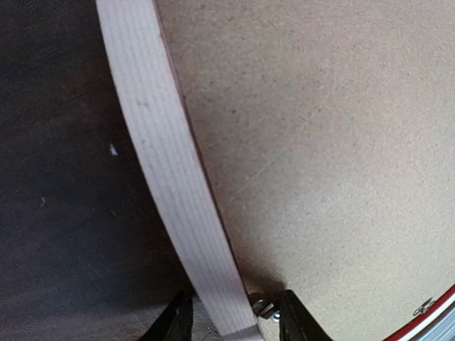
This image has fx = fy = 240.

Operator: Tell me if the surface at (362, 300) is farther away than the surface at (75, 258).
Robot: yep
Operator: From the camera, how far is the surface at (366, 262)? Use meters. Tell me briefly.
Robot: 0.105 metres, roughly.
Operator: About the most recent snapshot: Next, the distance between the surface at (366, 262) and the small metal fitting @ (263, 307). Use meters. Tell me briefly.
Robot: About 0.058 metres apart.
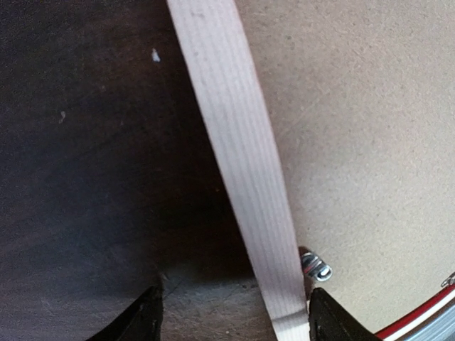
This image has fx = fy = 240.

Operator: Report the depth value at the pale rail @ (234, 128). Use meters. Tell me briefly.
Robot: Depth: 0.067 metres.
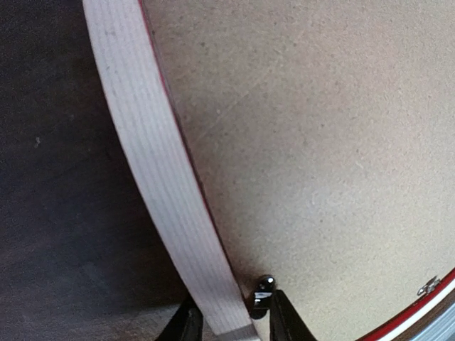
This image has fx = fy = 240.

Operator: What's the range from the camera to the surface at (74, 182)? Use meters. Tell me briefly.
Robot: About 0.076 metres from the camera.
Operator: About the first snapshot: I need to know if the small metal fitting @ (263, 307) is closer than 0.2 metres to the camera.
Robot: yep
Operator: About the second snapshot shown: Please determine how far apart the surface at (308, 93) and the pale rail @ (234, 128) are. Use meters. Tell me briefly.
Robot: ~0.029 metres
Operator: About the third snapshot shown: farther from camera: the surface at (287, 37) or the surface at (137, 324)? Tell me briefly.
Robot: That's the surface at (137, 324).
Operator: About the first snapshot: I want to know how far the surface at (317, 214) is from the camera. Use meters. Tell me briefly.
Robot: I'd say 0.092 metres.
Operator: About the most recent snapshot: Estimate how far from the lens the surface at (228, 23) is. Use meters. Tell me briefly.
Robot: I'd say 0.065 metres.
